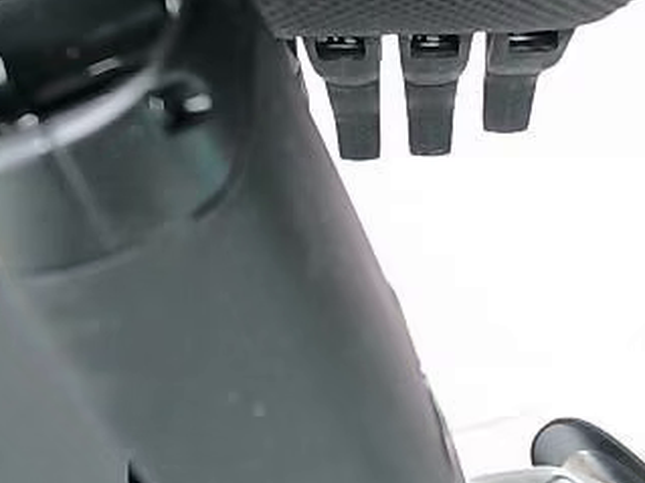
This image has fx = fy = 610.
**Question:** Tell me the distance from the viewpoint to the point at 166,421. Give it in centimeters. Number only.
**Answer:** 6.9

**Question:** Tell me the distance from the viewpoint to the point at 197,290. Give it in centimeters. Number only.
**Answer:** 6.1

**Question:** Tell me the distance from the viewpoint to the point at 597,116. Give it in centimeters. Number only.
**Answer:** 54.2

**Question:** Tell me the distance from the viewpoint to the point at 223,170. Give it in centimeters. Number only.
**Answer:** 5.8

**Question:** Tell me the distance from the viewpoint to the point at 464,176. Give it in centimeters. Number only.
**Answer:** 59.1

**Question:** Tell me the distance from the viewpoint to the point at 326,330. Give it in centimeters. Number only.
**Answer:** 7.0

